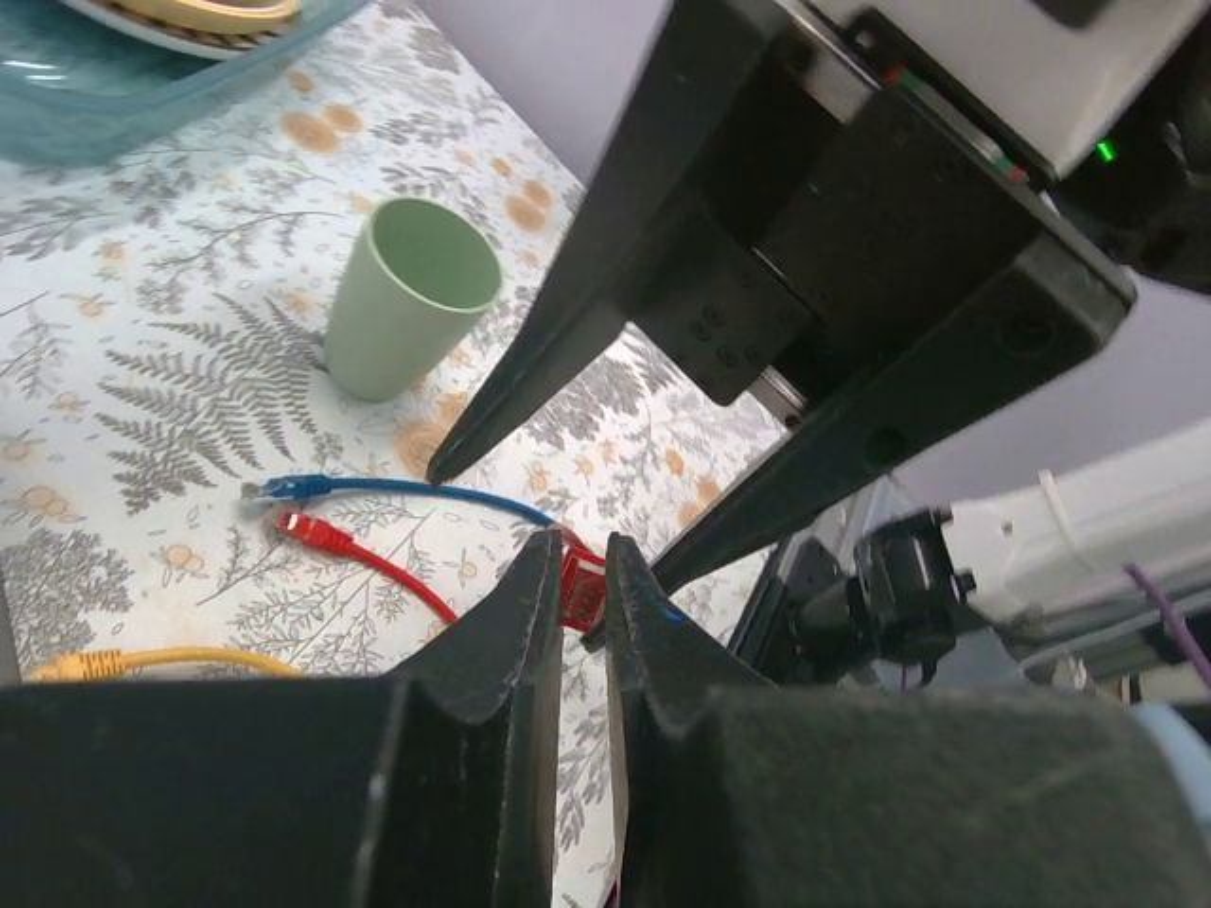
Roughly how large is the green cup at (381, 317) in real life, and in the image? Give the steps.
True size ≈ 11.7 cm
Endpoints: (333, 376), (464, 219)
Apparent size = √((464 − 333)² + (376 − 219)²) = 204 px
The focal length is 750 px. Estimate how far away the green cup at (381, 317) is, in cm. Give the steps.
Depth = focal length × true size / apparent size = 750 × 11.7 / 204 = 43.0 cm
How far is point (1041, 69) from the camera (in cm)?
11.2
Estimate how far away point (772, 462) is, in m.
0.156
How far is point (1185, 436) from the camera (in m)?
0.399
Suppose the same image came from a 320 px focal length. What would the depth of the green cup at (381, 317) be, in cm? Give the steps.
Depth = focal length × true size / apparent size = 320 × 11.7 / 204 = 18.4 cm
